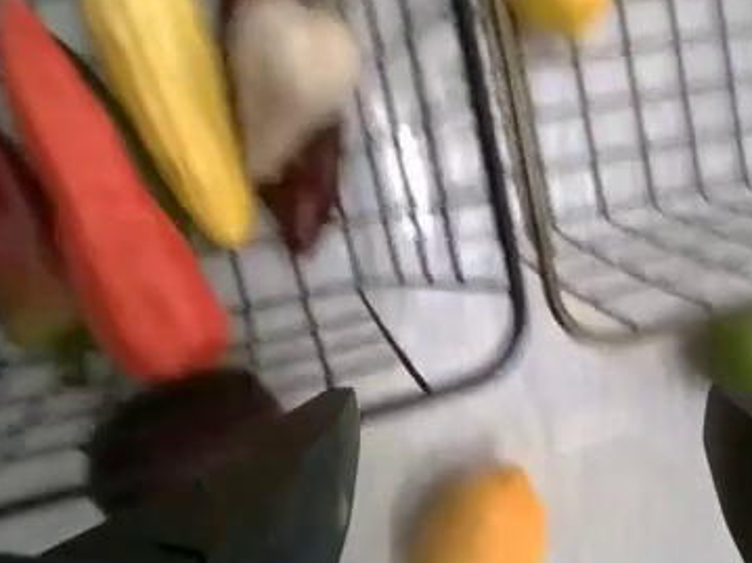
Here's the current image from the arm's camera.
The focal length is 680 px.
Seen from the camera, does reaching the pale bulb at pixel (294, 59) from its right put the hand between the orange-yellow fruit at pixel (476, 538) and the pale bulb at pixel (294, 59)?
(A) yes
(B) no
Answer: A
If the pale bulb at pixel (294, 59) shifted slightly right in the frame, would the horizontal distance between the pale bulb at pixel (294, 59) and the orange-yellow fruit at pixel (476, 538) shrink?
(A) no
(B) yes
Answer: B
